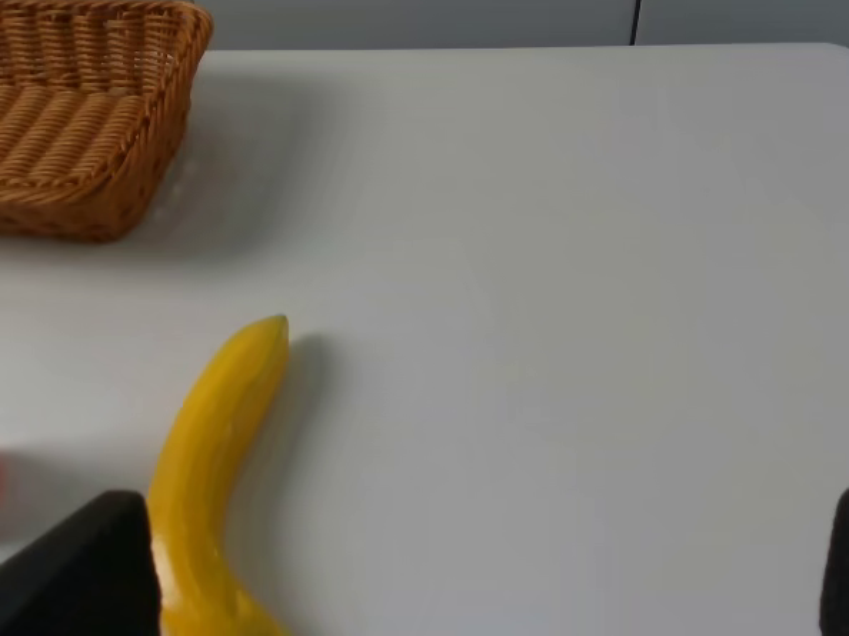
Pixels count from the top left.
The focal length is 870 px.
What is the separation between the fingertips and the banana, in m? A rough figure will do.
0.26
